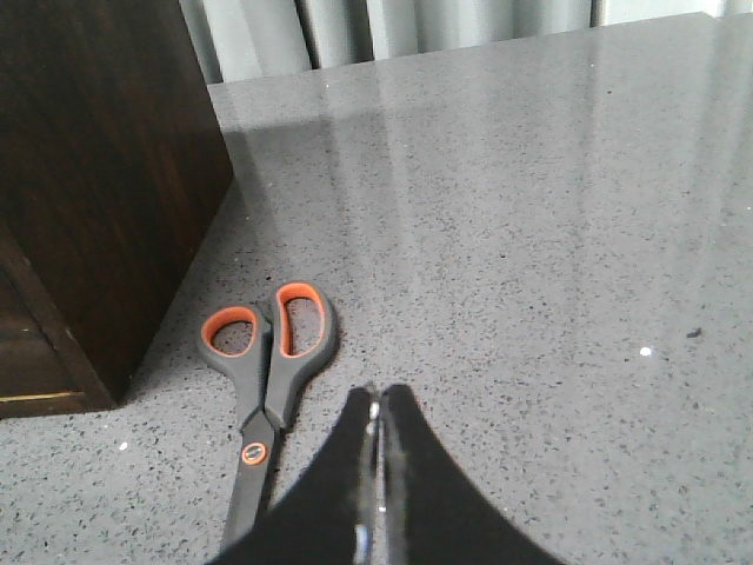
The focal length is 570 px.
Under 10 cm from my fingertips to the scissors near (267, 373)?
Nope.
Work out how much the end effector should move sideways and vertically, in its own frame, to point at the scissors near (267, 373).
5.6 cm to the left and 8.1 cm down.
